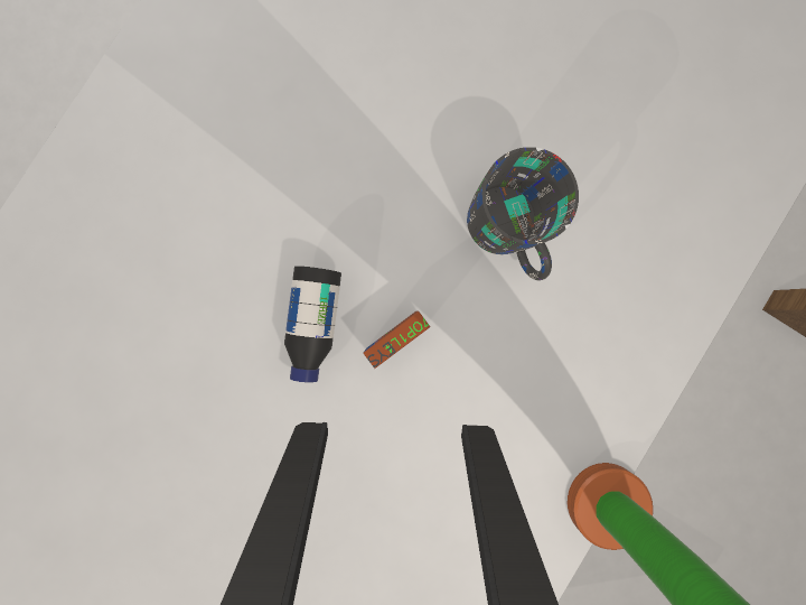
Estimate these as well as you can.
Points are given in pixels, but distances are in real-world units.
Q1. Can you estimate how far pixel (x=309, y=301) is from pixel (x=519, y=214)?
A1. Around 0.259m.

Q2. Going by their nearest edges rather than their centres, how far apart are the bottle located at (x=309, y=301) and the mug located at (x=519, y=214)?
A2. Around 0.151m.

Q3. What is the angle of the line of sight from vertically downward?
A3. Around 2°.

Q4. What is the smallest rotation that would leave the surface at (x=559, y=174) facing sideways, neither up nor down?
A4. Around 1°.

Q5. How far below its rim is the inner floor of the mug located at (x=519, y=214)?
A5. Around 0.095m.

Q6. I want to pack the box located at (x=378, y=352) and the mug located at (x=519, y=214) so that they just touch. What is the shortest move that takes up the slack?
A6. Around 0.102m.

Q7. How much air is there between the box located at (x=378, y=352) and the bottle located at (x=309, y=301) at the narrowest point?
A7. Around 0.036m.

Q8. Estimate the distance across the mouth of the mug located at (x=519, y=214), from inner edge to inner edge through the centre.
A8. Around 0.084m.

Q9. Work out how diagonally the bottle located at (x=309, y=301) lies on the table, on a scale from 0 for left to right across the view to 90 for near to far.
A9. Around 83°.

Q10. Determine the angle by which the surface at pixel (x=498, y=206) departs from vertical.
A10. Around 90°.

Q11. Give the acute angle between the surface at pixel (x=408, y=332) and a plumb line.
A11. Around 90°.

